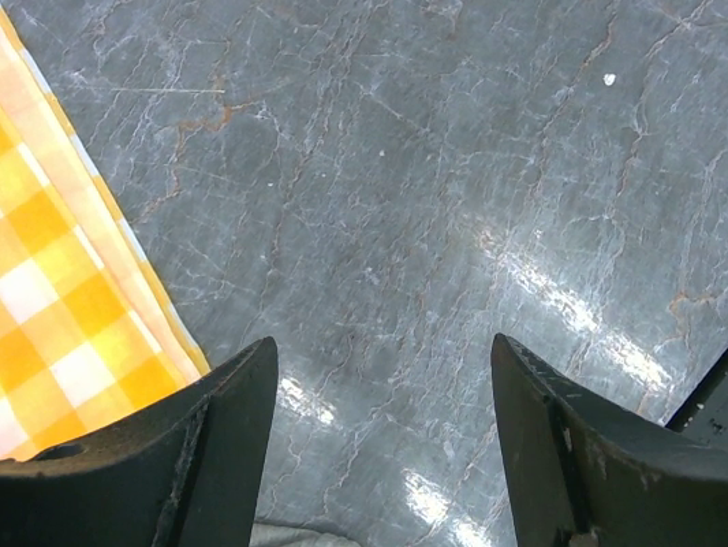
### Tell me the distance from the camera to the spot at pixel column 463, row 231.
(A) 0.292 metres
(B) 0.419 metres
(A) 0.292 metres

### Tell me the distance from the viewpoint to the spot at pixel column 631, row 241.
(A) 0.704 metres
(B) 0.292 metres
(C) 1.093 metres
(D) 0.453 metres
(B) 0.292 metres

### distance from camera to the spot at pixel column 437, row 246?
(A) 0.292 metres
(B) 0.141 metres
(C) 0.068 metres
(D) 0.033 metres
(A) 0.292 metres

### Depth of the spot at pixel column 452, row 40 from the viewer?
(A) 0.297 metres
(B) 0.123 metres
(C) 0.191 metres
(A) 0.297 metres

